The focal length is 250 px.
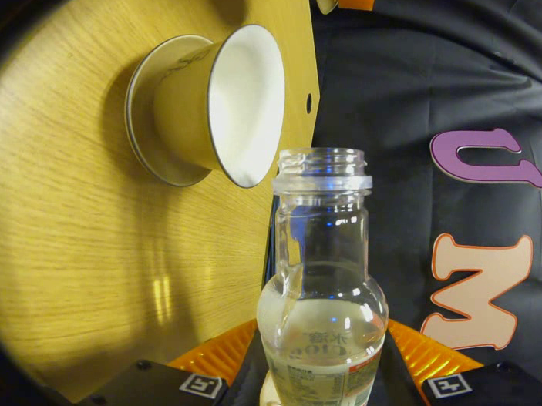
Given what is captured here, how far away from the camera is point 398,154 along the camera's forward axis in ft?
1.613

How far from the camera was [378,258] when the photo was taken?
43.5 cm

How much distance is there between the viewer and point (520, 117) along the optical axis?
1.243 ft

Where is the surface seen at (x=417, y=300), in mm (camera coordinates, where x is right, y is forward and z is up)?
(274, 379, -219)

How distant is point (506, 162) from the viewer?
376 mm

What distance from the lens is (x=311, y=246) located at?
0.091 m

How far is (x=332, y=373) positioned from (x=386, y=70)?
685mm

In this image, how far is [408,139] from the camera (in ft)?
1.625

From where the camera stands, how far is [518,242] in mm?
324

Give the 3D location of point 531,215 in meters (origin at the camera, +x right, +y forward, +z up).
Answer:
(0.597, 0.328, -0.026)

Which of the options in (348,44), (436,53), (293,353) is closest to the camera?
(293,353)

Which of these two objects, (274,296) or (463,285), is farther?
(463,285)

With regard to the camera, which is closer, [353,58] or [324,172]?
[324,172]

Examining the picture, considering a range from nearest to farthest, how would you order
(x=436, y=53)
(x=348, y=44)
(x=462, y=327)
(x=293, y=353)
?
(x=293, y=353)
(x=462, y=327)
(x=436, y=53)
(x=348, y=44)

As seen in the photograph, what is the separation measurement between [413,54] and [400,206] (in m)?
0.448

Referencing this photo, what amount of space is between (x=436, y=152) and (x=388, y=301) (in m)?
0.389

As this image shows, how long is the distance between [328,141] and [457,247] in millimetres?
400

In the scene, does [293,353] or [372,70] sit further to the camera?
[372,70]

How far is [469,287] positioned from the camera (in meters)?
0.343

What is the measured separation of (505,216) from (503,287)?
186mm

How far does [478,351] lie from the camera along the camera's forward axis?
289 millimetres

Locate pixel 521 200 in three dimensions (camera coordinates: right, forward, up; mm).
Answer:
(571, 347, 15)

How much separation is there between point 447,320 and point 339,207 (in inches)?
19.01
